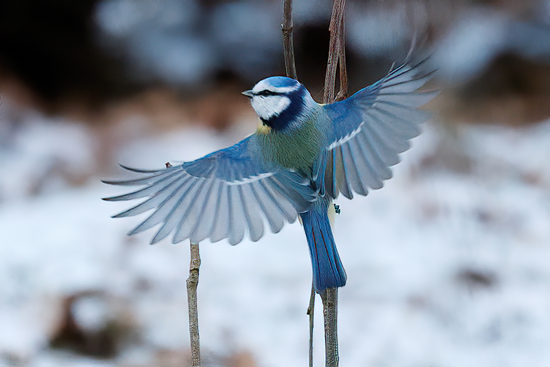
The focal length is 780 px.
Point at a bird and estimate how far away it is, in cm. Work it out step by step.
Pixel: (288, 166)
Opposite edges: (128, 233), (434, 95)
Apparent size = √((434 − 128)² + (233 − 95)²) = 336 px
Physical size ≈ 17.5 cm
Depth = focal length × physical size ÷ apparent size = 780 × 17.5 ÷ 336 = 40.6 cm
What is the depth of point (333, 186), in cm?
40.8
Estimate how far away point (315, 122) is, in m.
0.410
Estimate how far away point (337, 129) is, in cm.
41.7
